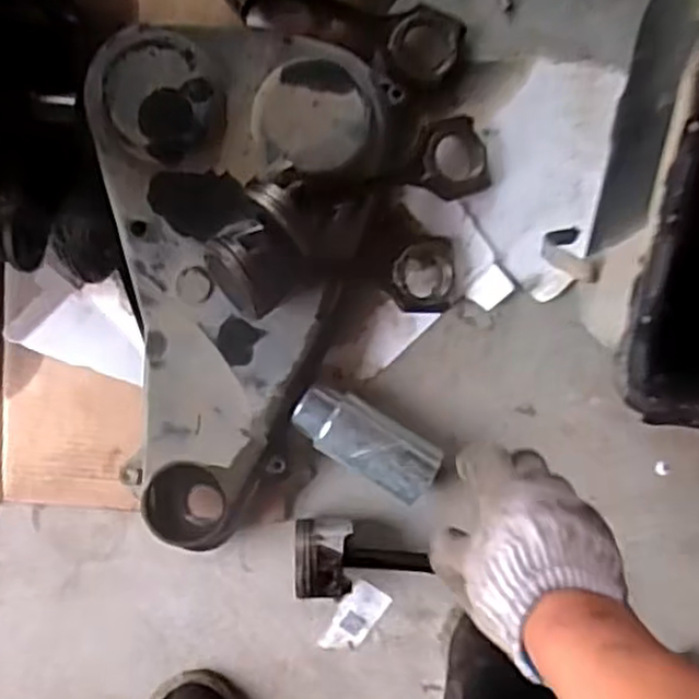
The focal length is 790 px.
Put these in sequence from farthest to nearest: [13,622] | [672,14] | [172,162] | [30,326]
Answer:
1. [13,622]
2. [30,326]
3. [172,162]
4. [672,14]

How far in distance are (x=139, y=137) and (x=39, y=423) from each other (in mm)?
287

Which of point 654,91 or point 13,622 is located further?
point 13,622

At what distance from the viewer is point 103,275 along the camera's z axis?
0.693 meters

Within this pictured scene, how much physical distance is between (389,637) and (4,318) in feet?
1.512

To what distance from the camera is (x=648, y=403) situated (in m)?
0.544

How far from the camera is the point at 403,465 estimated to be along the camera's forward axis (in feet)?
2.211

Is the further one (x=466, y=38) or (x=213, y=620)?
(x=213, y=620)

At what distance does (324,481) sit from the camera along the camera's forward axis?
2.424 ft

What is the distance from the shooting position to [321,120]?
623 millimetres

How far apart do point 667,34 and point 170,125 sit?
0.379m

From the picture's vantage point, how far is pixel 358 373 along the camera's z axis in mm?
713

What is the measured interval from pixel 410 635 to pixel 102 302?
42.2 cm

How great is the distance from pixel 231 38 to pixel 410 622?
1.779ft

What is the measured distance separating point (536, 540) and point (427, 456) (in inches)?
10.01

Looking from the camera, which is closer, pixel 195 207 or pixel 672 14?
pixel 672 14

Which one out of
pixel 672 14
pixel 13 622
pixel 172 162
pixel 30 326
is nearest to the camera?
pixel 672 14

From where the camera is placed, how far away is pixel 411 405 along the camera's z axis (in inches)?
28.35

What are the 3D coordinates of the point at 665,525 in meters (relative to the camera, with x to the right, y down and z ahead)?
(0.288, 0.160, 0.720)

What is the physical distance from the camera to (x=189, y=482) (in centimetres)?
74.2

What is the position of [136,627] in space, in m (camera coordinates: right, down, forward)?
(-0.210, 0.274, 0.794)

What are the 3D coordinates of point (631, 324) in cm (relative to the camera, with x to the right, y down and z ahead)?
(18.9, -1.7, 52.8)

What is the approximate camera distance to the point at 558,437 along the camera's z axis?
715mm
